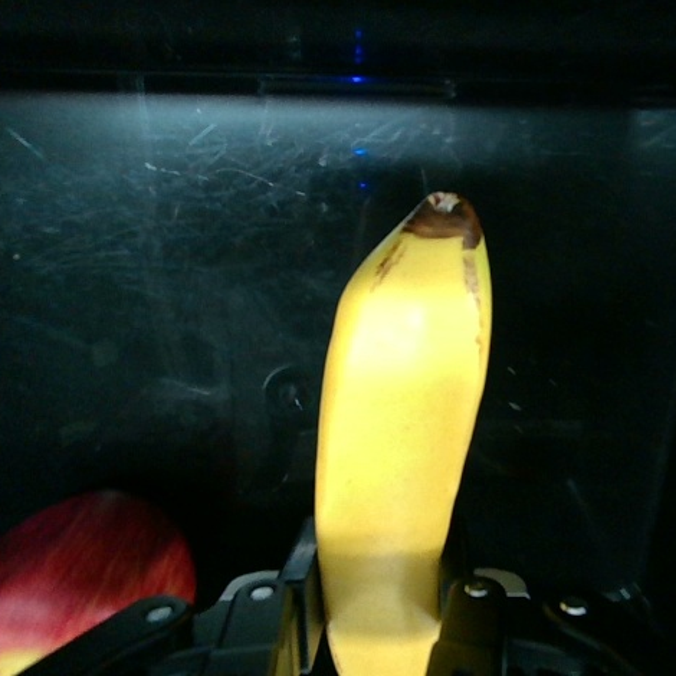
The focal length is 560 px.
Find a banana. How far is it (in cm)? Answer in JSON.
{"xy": [404, 377], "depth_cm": 11.3}
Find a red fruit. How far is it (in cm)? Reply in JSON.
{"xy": [97, 553], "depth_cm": 17.5}
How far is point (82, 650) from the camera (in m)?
0.098
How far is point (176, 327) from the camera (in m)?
0.195
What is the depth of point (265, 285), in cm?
19.2
